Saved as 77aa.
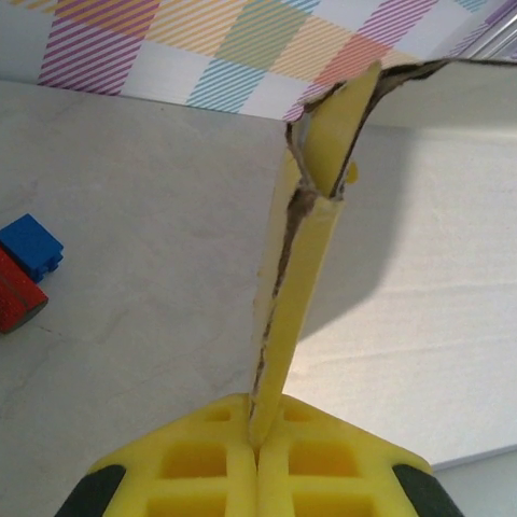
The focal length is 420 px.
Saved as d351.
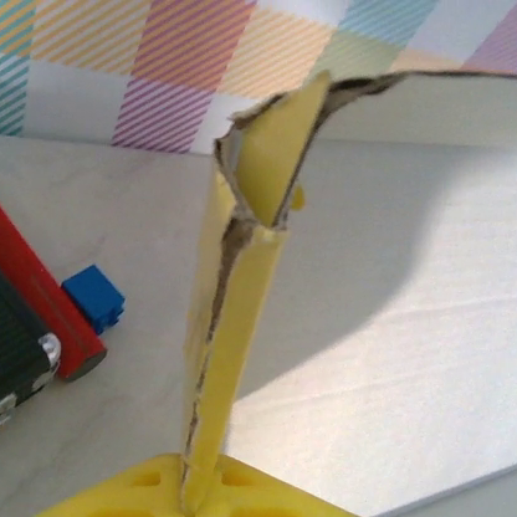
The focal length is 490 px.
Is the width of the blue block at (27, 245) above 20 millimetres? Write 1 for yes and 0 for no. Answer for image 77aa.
1
